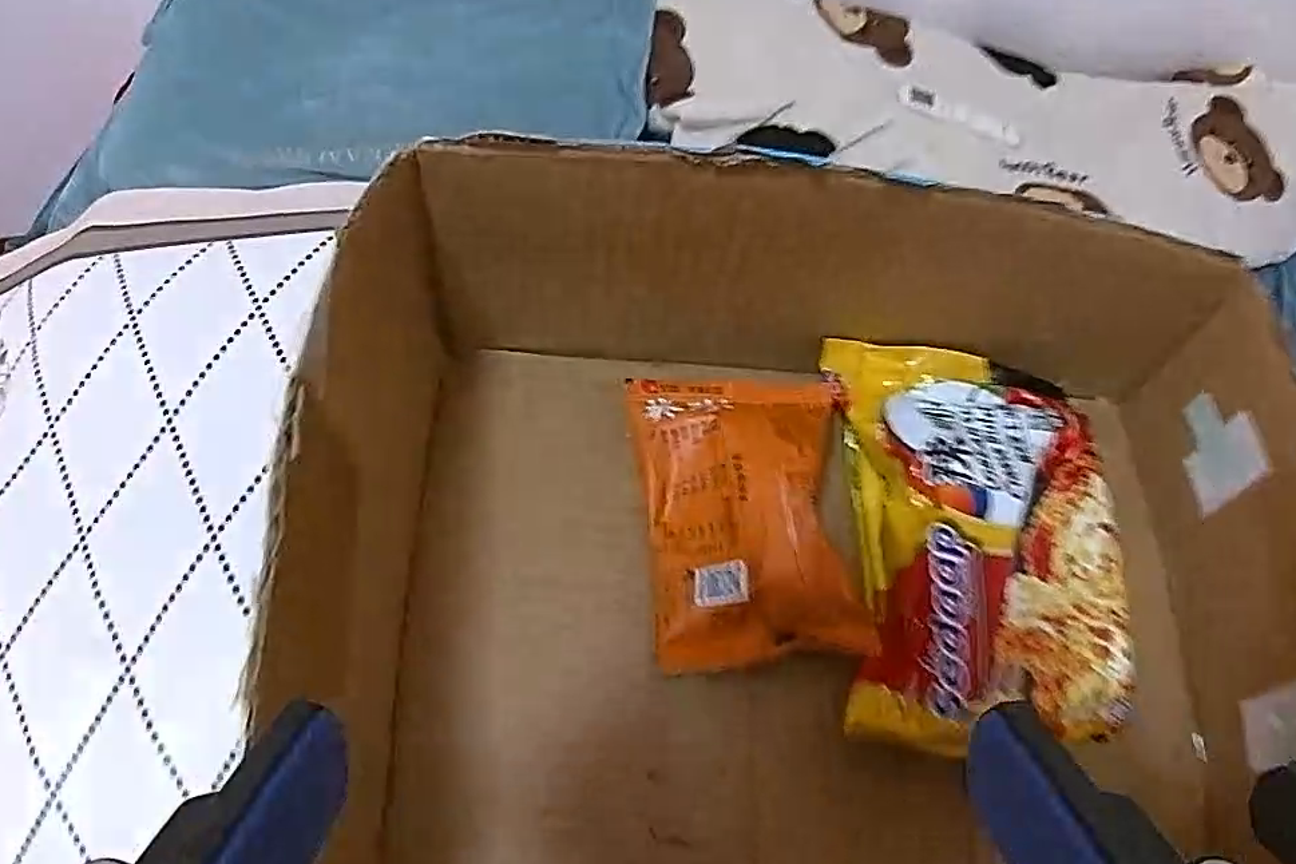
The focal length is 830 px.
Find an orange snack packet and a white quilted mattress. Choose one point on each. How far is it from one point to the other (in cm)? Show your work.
Orange snack packet: pixel (736, 523), depth ≈ 28.5 cm
White quilted mattress: pixel (18, 527), depth ≈ 29.5 cm
Offset in the image plane ≈ 30.6 cm
Depth offset = 29.5 - 28.5 = 1.0 cm
Distance = sqrt(offset in the image plane^2 + depth offset^2) = sqrt(30.6^2 + 1.0^2) = 30.6 cm
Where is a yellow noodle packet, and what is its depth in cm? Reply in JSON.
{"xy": [997, 557], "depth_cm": 27.8}
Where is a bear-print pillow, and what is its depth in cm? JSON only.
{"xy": [1074, 114], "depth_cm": 92.5}
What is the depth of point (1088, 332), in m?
0.32
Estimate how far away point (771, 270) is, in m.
0.30
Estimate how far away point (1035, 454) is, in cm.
29.9
